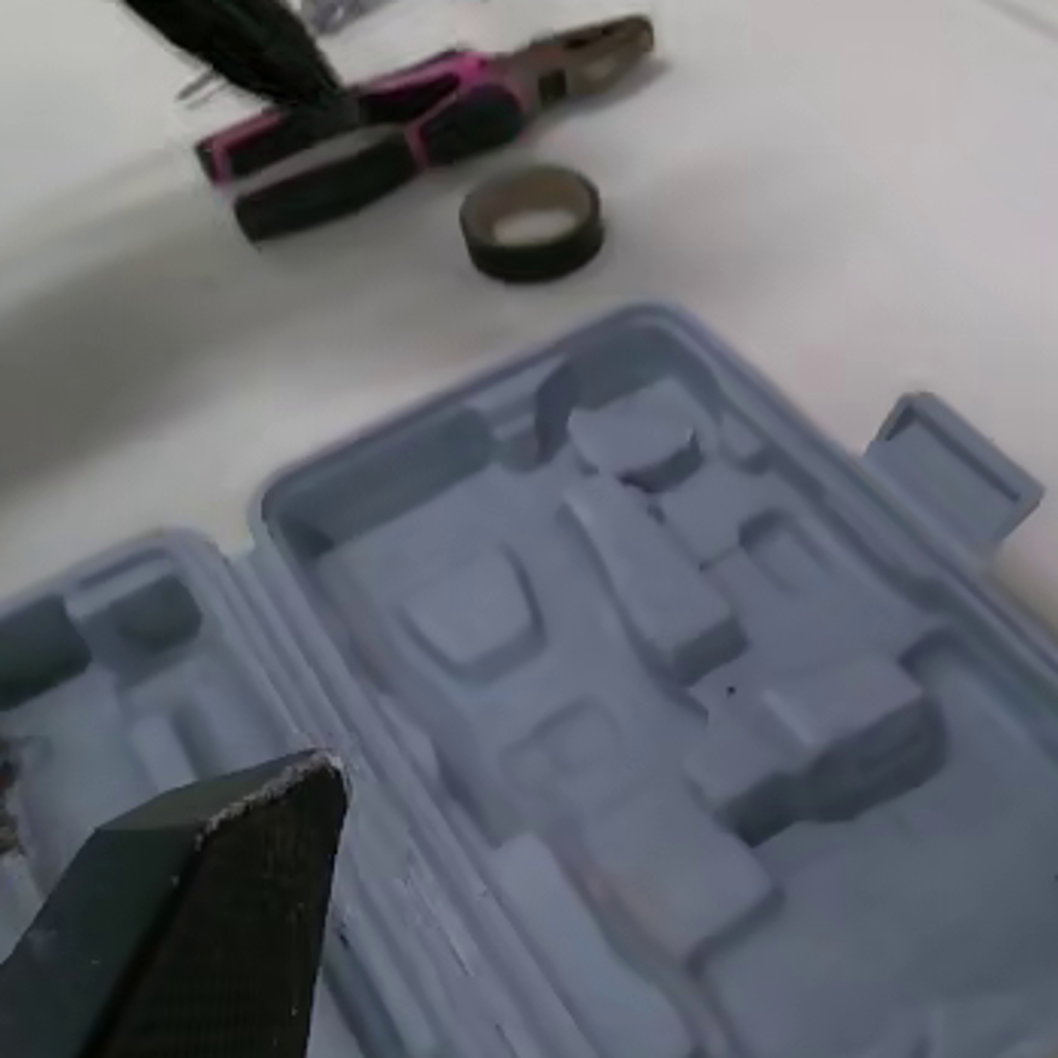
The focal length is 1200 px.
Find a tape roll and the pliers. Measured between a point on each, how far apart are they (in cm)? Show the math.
Tape roll: at (551, 205), depth ≈ 35.8 cm
Pliers: at (451, 107), depth ≈ 37.2 cm
Offset across the image ≈ 4.9 cm
Depth offset = 37.2 - 35.8 = 1.4 cm
Total distance = √(offset across the image² + depth offset²) = √(4.9² + 1.4²) = 5.1 cm
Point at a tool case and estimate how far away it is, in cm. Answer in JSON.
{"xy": [755, 843], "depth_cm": 22.6}
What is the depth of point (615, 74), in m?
0.395
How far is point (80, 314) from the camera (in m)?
0.356
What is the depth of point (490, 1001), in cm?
20.3
